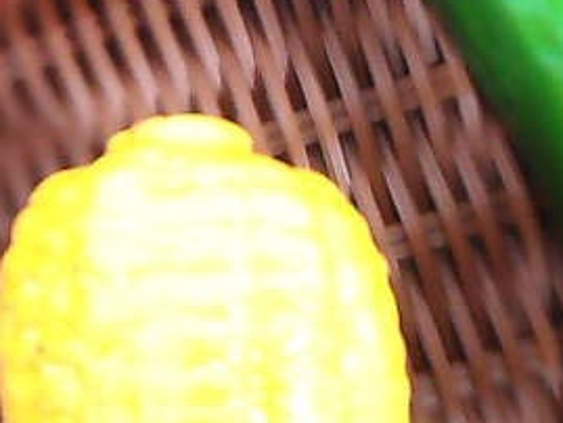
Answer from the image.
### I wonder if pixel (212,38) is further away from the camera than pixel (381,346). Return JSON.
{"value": true}

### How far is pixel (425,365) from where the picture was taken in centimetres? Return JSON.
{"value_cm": 15.2}

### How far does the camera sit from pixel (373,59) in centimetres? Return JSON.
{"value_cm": 15.3}

